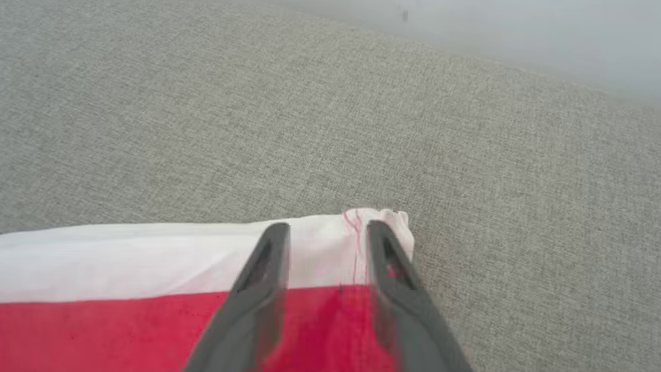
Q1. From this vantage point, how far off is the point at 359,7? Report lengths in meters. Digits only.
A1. 0.390

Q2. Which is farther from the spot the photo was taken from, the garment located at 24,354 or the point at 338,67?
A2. point at 338,67

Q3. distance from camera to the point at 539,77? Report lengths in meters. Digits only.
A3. 0.209

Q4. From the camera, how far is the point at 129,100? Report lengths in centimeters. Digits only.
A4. 20.2

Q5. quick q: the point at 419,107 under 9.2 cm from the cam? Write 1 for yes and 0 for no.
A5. 0

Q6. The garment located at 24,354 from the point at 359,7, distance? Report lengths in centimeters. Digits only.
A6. 36.7

